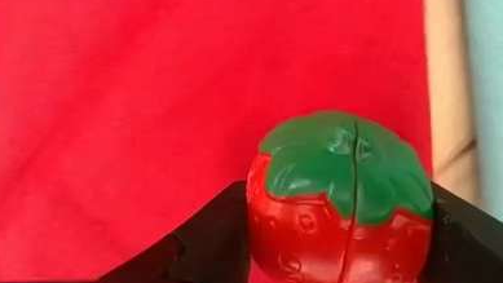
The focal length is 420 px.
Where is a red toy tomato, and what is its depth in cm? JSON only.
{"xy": [340, 197], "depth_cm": 8.1}
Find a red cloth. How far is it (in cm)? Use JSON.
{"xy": [107, 26], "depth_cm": 11.9}
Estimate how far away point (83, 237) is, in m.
0.122
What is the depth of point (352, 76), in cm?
11.3
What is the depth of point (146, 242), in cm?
12.0
